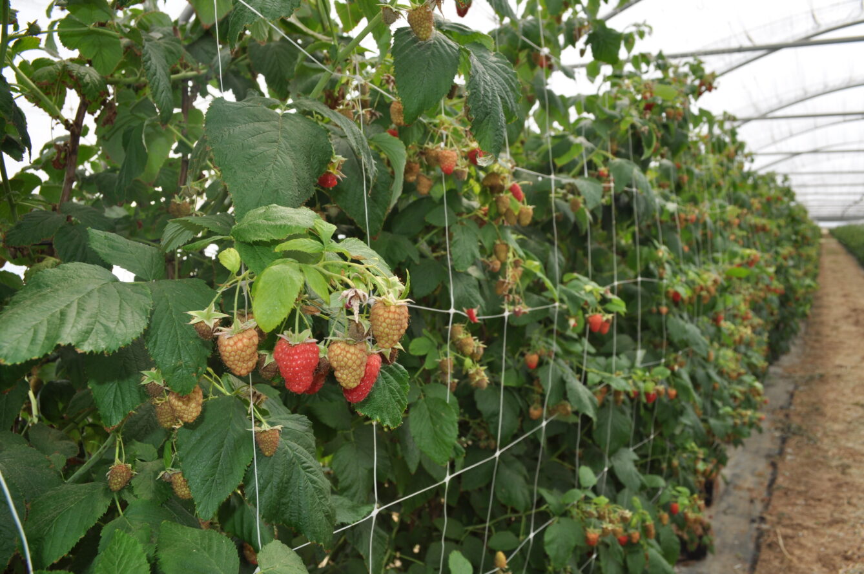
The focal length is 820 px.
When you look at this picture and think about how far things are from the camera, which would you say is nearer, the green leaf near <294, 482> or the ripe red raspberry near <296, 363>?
the ripe red raspberry
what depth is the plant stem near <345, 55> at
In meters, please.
approx. 0.540 m
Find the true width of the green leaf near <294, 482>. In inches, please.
approx. 1.8 in
